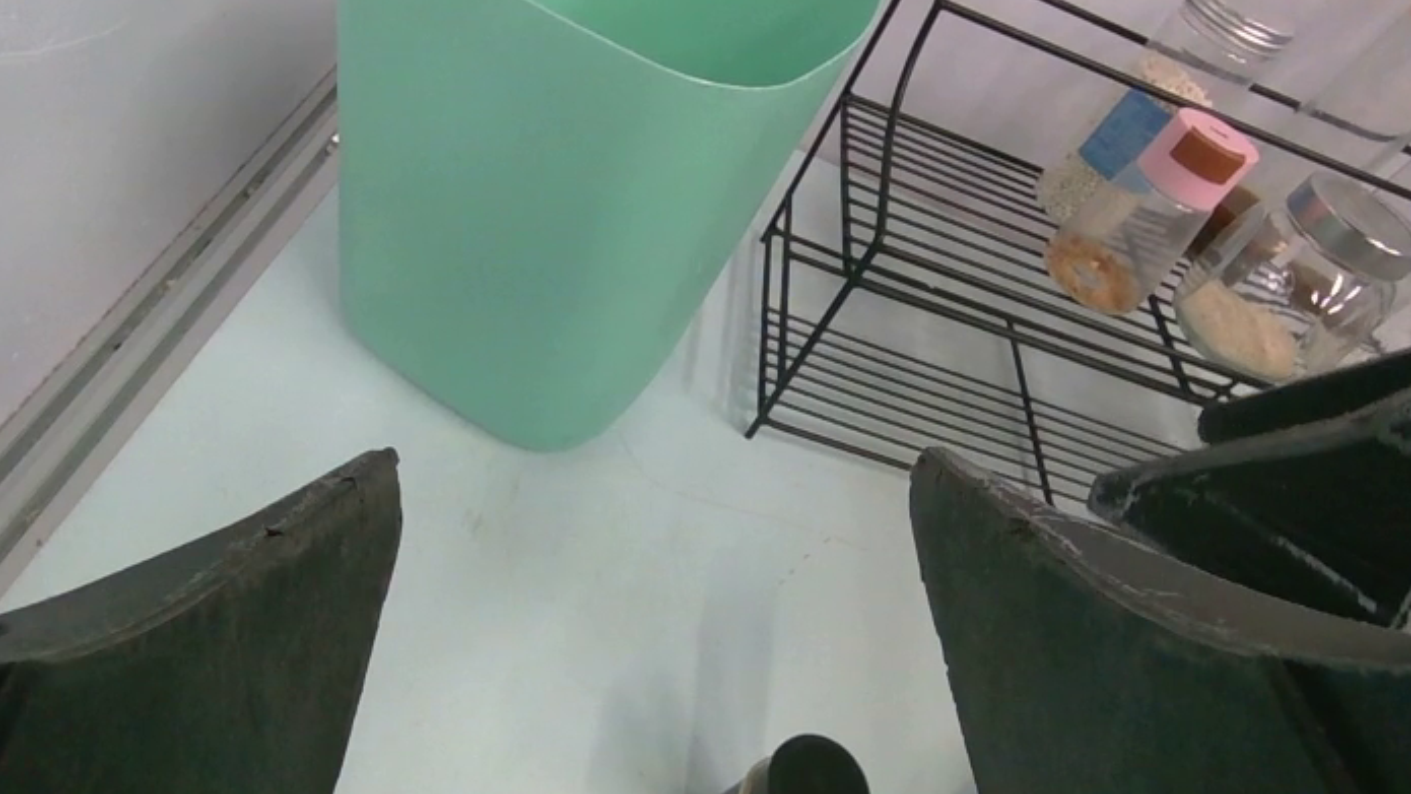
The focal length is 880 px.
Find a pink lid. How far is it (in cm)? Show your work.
Pixel: (1198, 157)
Edge pixels: (1165, 194), (1227, 126)
Span in the image = sqrt((1227 - 1165)^2 + (194 - 126)^2) = 92 px
True span ≈ 4.8 cm
Distance from the camera = focal length * true span / span in the image = 880 * 4.8 / 92 = 45.9 cm
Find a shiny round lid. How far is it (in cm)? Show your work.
Pixel: (1365, 238)
Edge pixels: (1303, 183), (1408, 273)
Span in the image = sqrt((1408 - 1303)^2 + (273 - 183)^2) = 138 px
True span ≈ 6.7 cm
Distance from the camera = focal length * true span / span in the image = 880 * 6.7 / 138 = 42.7 cm
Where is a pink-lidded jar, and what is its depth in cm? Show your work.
Pixel: (1121, 240)
Edge pixels: (1115, 180), (1189, 243)
Span in the image = sqrt((1189 - 1115)^2 + (243 - 180)^2) = 97 px
True span ≈ 5.3 cm
Distance from the camera = focal length * true span / span in the image = 880 * 5.3 / 97 = 48.1 cm
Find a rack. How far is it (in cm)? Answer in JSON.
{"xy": [934, 200], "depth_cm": 76.7}
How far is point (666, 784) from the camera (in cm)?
40.1
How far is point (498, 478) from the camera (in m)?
0.473
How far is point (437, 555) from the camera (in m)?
0.436
